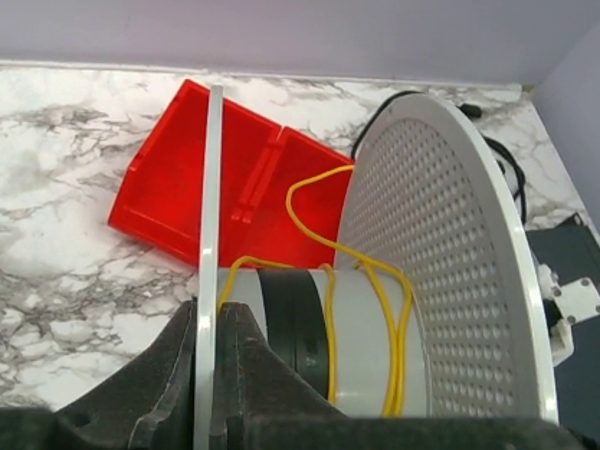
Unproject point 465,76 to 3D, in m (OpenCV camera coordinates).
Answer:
(0.255, -0.230, 0.916)

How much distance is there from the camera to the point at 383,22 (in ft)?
2.529

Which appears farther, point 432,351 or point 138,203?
point 138,203

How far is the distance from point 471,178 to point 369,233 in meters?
0.070

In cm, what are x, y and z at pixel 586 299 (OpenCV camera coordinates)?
(13.7, 3.6, 28.3)

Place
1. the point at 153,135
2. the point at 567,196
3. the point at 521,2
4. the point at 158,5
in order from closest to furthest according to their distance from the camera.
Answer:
the point at 153,135 < the point at 158,5 < the point at 521,2 < the point at 567,196

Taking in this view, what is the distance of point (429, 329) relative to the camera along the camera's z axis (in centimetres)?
16.2

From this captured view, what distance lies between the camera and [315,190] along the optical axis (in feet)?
2.250

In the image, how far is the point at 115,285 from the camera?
1.832ft

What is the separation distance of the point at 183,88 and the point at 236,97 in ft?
0.460

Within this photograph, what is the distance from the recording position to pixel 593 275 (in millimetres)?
738

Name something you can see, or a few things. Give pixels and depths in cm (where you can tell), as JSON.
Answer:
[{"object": "white plastic spool", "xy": [446, 269], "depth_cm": 15.3}, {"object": "red plastic bin", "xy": [252, 183], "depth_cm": 58.3}, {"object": "thin yellow wire", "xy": [399, 335]}]

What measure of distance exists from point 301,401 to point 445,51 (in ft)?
2.775

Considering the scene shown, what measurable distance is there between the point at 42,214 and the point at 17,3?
0.239 metres

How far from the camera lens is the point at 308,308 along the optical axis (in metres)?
0.170

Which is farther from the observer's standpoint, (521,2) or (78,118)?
(521,2)

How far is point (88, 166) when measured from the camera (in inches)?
24.22

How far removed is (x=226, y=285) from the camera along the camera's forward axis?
0.171 metres
